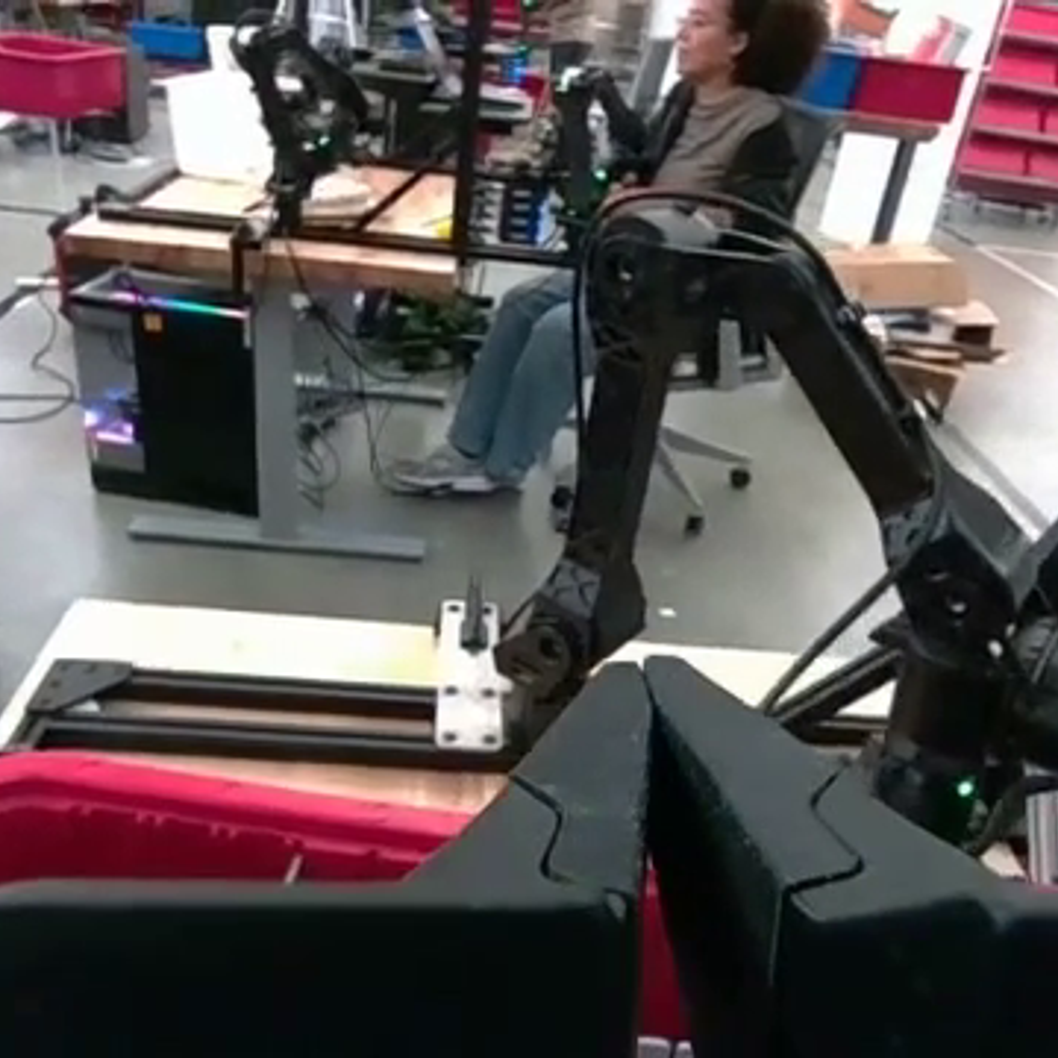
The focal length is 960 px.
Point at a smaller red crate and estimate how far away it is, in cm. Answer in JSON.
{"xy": [903, 89], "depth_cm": 340.8}
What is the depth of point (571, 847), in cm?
6.2
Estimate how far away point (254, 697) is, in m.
0.722
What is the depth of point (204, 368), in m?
2.223
